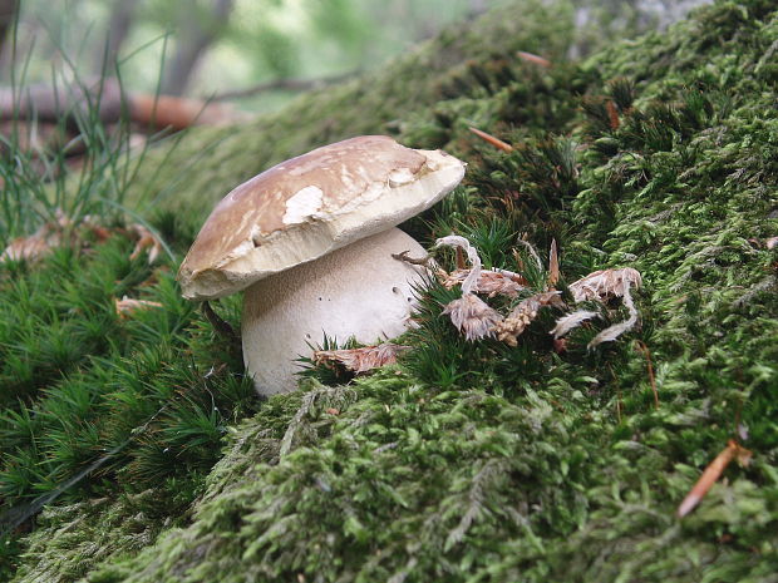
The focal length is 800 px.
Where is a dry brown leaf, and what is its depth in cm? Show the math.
Location: (360, 356)
Edges: (314, 360), (409, 349)
Apparent size = √((409 - 314)² + (360 - 349)²) = 96 px
Actual size ≈ 3.1 cm
Distance = focal length × actual size / apparent size = 800 × 3.1 / 96 = 25.8 cm
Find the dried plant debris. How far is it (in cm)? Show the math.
Location: (469, 302)
Edges: (456, 235), (478, 339)
Apparent size = √((478 - 456)² + (339 - 235)²) = 106 px
Actual size ≈ 3.2 cm
Distance = focal length × actual size / apparent size = 800 × 3.2 / 106 = 24.2 cm
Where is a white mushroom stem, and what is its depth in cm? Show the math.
Location: (328, 306)
Edges: (244, 354), (423, 252)
Apparent size = √((423 - 244)² + (354 - 252)²) = 206 px
Actual size ≈ 7.0 cm
Distance = focal length × actual size / apparent size = 800 × 7.0 / 206 = 27.2 cm
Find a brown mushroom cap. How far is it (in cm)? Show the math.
Location: (311, 211)
Edges: (178, 271), (444, 153)
Apparent size = √((444 - 178)² + (271 - 153)²) = 291 px
Actual size ≈ 9.2 cm
Distance = focal length × actual size / apparent size = 800 × 9.2 / 291 = 25.3 cm
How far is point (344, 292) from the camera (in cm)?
27.0
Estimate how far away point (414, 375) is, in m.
0.243
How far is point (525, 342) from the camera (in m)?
0.237
